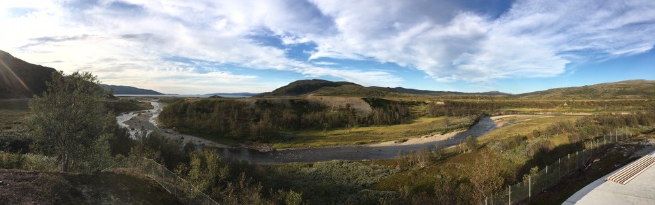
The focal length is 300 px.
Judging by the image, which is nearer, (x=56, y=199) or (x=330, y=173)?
(x=56, y=199)

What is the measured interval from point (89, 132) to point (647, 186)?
115ft

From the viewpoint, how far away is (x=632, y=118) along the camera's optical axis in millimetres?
56875

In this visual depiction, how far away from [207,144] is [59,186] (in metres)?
67.1

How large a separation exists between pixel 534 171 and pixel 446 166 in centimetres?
1826

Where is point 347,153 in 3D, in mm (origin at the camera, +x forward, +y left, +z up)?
(63750, -4219, -10727)

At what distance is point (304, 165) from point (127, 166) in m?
32.7

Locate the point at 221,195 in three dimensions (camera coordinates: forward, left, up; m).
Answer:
(22.39, 7.81, -6.88)

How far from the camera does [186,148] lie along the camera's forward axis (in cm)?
4934

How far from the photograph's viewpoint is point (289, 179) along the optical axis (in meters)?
39.5

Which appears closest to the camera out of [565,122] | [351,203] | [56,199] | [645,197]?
[56,199]

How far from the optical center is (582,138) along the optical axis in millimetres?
40906

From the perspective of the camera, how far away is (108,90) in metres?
21.4

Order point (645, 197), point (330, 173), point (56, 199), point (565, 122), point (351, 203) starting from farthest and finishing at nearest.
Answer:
point (565, 122), point (330, 173), point (351, 203), point (645, 197), point (56, 199)

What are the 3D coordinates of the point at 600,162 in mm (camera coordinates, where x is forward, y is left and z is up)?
(26078, -23373, -5149)

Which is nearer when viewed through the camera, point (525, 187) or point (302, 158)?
point (525, 187)

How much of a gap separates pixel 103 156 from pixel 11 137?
29.5 meters

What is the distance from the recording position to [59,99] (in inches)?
699

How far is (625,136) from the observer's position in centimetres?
4047

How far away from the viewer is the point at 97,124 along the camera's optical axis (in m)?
19.6

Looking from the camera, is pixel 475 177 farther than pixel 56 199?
Yes

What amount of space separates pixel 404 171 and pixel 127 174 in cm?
3485

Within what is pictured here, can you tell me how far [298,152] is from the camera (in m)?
68.6
